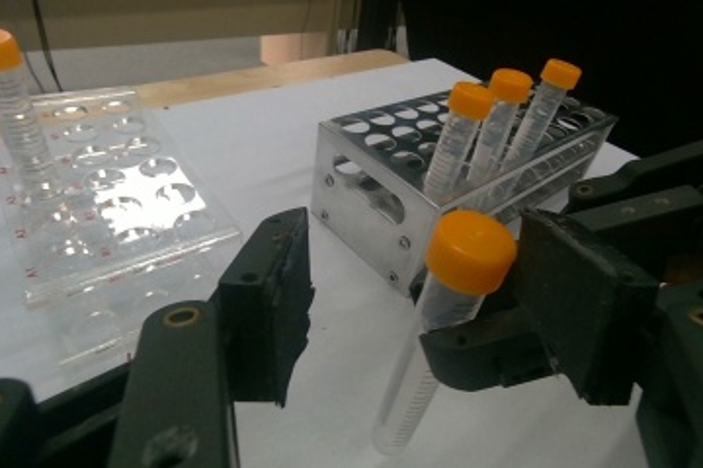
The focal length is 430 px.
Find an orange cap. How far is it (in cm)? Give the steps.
Position in the image: (473, 248)
Edges: (434, 235), (506, 270)
Size in pixels = √((506 - 434)² + (270 - 235)²) = 80 px
Actual size ≈ 1.9 cm
Depth = focal length · actual size / size in pixels = 430 · 1.9 / 80 = 10.2 cm
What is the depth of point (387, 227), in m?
0.256
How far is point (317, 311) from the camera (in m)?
0.249
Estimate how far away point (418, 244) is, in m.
0.242
